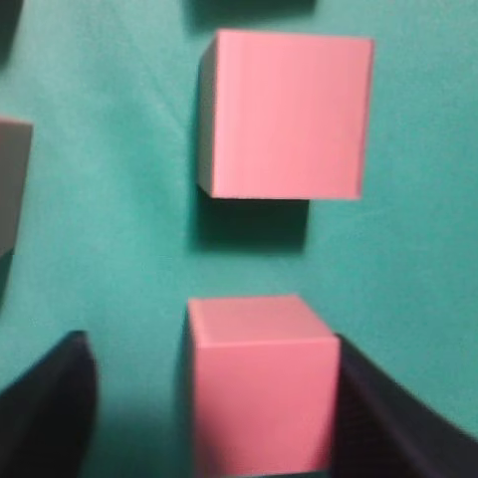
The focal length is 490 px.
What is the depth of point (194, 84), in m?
0.117
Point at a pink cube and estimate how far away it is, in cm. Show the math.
Pixel: (259, 382)
Edge pixels: (191, 389), (338, 383)
Size in the image = √((338 − 191)² + (389 − 383)²) = 147 px
Actual size ≈ 3.1 cm
Depth = focal length × actual size / size in the image = 490 × 3.1 / 147 = 10.3 cm
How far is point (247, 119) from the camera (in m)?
0.092
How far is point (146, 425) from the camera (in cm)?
13.2
